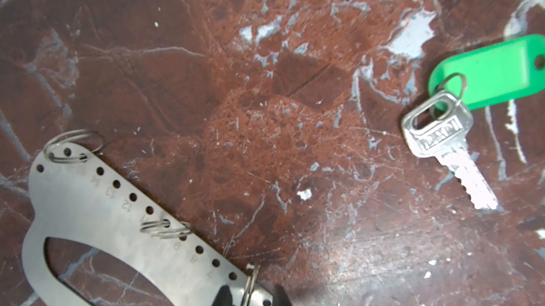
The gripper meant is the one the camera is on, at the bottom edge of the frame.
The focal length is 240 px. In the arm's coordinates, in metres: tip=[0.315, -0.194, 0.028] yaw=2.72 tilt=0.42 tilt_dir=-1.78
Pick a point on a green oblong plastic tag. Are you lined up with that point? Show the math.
Green oblong plastic tag: pixel (508, 70)
Where the gripper would land: (253, 273)
Gap right in the image ~ 0.103 m
Gap up in the image ~ 0.087 m
Image right, in the arm's axes = (cos(yaw), sin(yaw)) = (cos(2.72), sin(2.72)) = (-0.912, 0.409)
Image up, in the arm's axes = (-sin(yaw), cos(yaw)) = (-0.409, -0.912)
Move = gap right * image right + gap up * image up = 0.103 * (-0.912, 0.409) + 0.087 * (-0.409, -0.912) = (-0.130, -0.037) m
Target = tip + move = (0.315, -0.194) + (-0.130, -0.037) = (0.185, -0.231) m
Length of the move = sqrt((-0.130)**2 + (-0.037)**2) = 0.135 m
Lined up (within 0.02 m)? 0.135 >= 0.02, so no
